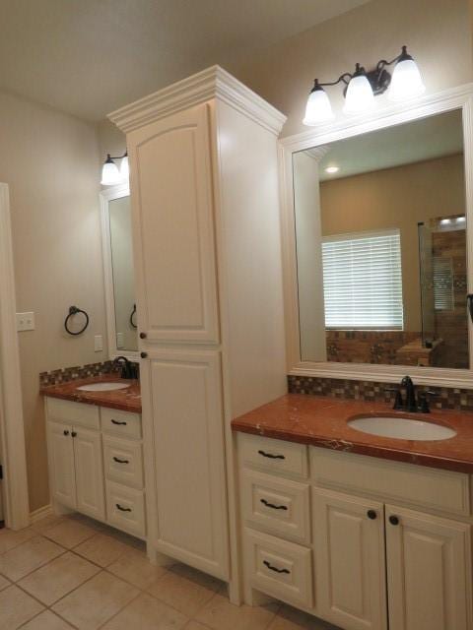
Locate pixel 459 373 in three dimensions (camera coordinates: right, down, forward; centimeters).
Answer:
(97, 25, 175)

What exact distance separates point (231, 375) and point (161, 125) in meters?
1.19

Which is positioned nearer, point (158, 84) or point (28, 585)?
point (28, 585)

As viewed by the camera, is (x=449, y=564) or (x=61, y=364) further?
(x=61, y=364)

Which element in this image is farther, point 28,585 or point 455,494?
point 28,585

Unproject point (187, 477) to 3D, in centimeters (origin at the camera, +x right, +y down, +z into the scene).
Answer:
(-23, 77, 190)

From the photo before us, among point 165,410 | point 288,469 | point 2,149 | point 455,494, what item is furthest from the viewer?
point 2,149

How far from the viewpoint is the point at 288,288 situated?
218 centimetres

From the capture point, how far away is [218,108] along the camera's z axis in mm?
1715

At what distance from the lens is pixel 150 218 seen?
194 centimetres

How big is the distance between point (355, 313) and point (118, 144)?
209cm

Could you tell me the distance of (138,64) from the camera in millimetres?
2326

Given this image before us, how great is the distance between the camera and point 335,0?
1.88 meters

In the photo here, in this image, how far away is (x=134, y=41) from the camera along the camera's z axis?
83.4 inches

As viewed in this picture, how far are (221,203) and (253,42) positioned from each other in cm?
108

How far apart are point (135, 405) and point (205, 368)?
1.85 feet

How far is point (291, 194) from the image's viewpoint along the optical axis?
215cm

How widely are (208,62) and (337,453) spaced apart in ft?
7.19

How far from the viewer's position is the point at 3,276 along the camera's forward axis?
2438 mm

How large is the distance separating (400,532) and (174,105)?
6.35 ft

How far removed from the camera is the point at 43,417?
8.77 ft

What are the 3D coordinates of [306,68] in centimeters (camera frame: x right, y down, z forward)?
(36, -128, 209)

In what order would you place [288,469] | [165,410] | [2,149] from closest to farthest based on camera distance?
[288,469] < [165,410] < [2,149]
